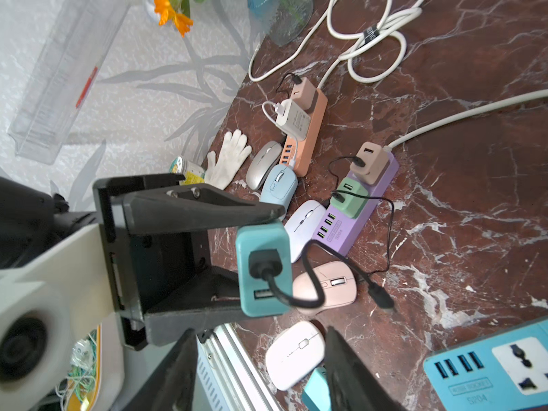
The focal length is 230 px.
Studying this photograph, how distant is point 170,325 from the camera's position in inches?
4.94

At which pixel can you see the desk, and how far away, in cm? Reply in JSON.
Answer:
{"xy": [471, 177], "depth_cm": 29.9}

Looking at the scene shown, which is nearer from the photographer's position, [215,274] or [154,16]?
[215,274]

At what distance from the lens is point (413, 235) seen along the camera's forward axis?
0.318 meters

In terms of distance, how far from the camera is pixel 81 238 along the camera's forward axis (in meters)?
0.112

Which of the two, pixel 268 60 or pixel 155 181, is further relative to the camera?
pixel 268 60

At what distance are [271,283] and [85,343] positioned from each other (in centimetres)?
89.0

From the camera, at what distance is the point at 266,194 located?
1.413ft

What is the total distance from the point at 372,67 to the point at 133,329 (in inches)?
19.41

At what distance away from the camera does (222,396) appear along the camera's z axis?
0.424 meters

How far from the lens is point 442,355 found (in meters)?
0.247

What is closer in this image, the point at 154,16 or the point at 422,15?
the point at 422,15

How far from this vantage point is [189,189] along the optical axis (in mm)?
146

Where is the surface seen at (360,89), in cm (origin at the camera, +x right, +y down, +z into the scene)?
(15.4, -19.5, 43.0)

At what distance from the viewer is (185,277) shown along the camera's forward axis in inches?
6.49

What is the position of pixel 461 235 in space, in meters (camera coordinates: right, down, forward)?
(0.220, 0.033, 0.289)

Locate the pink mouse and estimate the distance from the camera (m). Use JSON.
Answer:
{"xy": [333, 284], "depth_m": 0.333}

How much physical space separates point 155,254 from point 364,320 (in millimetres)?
296

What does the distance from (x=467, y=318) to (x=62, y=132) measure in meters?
0.710

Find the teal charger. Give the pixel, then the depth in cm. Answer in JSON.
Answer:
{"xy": [260, 239], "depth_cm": 10.8}
